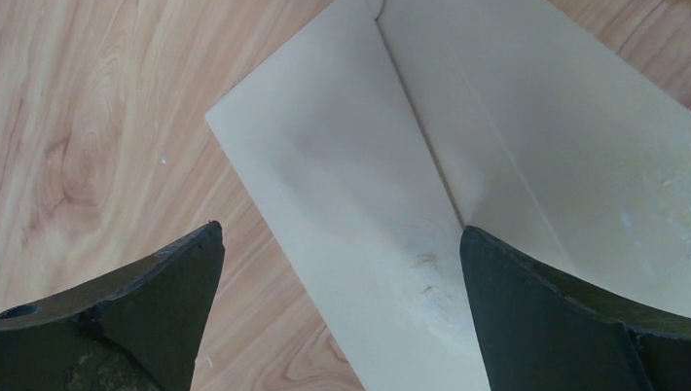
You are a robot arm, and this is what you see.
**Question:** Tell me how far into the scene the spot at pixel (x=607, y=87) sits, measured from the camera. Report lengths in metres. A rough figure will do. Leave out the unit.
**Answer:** 0.12

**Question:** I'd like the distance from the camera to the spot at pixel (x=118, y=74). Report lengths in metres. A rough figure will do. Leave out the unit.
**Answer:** 0.21

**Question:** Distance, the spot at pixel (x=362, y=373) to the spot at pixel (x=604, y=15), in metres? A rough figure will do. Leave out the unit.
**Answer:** 0.17

